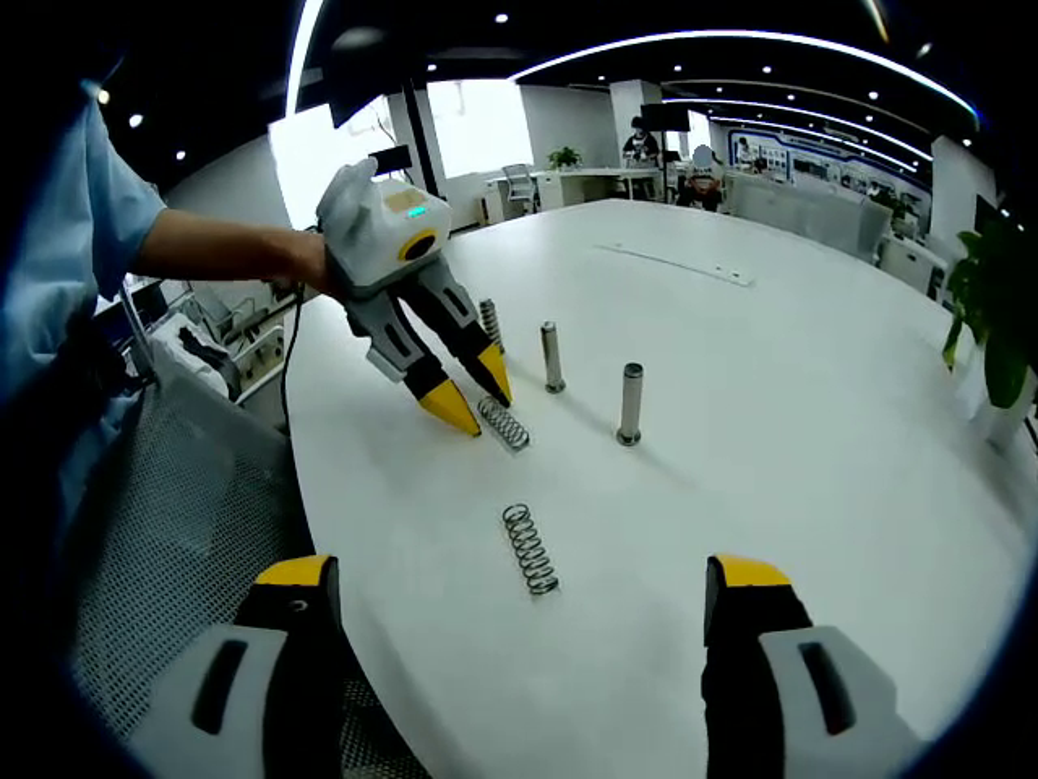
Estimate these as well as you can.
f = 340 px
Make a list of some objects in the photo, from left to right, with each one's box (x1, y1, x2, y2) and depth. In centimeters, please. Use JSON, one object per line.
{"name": "black monitor", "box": [371, 144, 412, 175], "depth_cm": 310.5}
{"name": "metal spring", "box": [477, 396, 530, 451], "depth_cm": 23.8}
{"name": "metal spring", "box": [478, 299, 504, 354], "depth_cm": 30.5}
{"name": "metal spring", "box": [501, 503, 560, 596], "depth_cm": 15.8}
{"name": "office chair", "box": [503, 164, 540, 213], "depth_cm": 368.0}
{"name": "metal pin", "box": [540, 321, 566, 394], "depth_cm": 27.2}
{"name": "green potted plant", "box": [548, 146, 581, 170], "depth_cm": 345.4}
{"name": "metal pin", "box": [616, 364, 644, 446], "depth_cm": 21.9}

